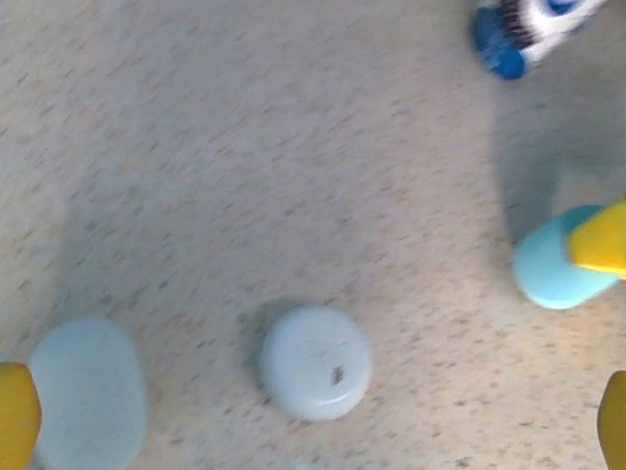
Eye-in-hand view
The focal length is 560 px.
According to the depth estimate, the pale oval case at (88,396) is 8.1 inches from the camera.
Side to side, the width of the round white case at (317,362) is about 2.0 inches.
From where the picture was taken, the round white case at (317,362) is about 9.3 inches away.
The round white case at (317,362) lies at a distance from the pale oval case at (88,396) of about 3.5 inches.
